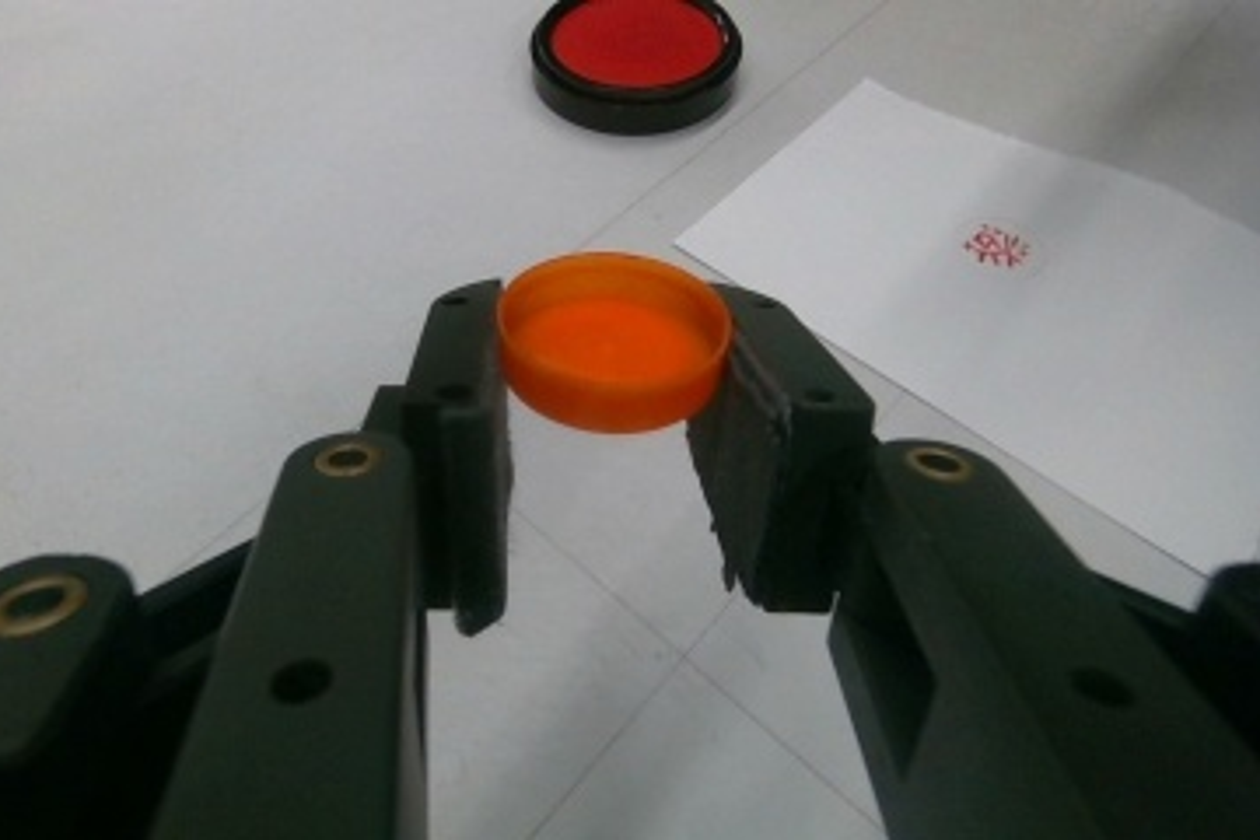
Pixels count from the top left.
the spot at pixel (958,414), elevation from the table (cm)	0.0
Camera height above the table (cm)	15.5
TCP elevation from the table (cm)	6.7
